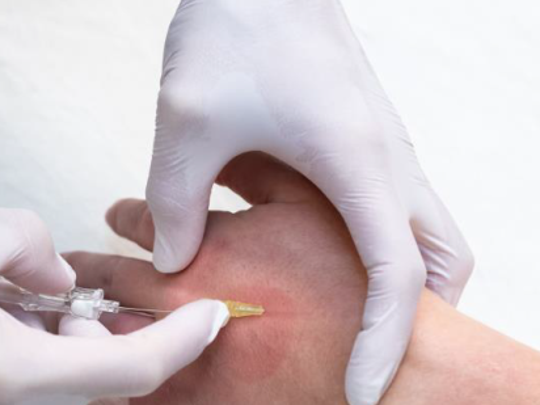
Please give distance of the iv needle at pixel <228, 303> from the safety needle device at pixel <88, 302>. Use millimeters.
45 mm
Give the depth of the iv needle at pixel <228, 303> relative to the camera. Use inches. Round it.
16 in
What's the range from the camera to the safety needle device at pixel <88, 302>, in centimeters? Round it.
38 cm
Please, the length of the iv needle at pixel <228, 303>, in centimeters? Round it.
5 cm
